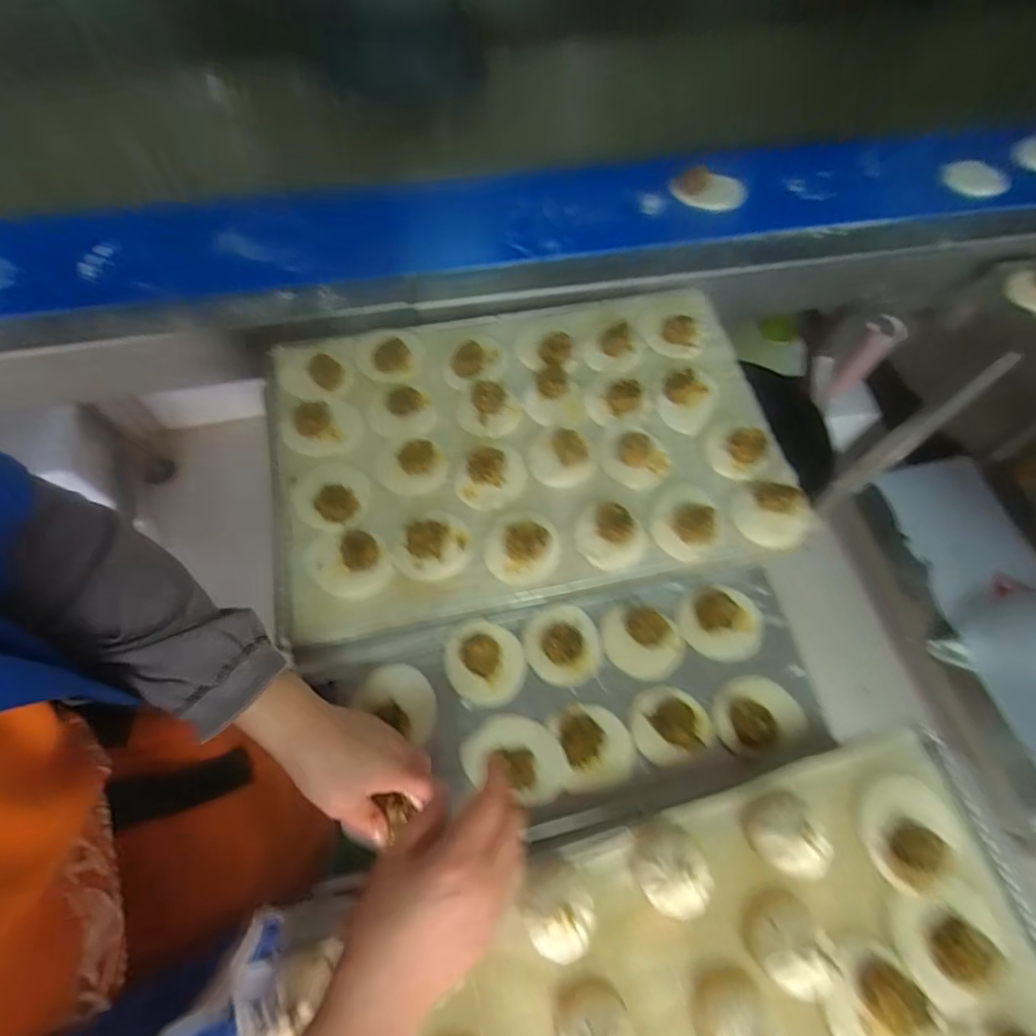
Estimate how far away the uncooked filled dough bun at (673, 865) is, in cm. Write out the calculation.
Opposite edges: (672, 824), (672, 919)
Physical span ≈ 7.4 cm
Span in pixels = 919 − 824 = 95 px
Focal length ≈ 550 px
Depth = focal length × physical span / span in pixels = 550 × 7.4 / 95 = 42.8 cm
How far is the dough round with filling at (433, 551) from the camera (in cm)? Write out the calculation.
Opposite edges: (394, 547), (472, 547)
Physical span ≈ 8.6 cm
Span in pixels = 472 − 394 = 78 px
Depth = focal length × physical span / span in pixels = 550 × 8.6 / 78 = 60.6 cm
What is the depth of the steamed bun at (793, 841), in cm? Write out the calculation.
Opposite edges: (759, 797), (817, 879)
Physical span ≈ 8.1 cm
Span in pixels = √((817 − 759)² + (879 − 797)²) = 100 px
Depth = focal length × physical span / span in pixels = 550 × 8.1 / 100 = 44.5 cm
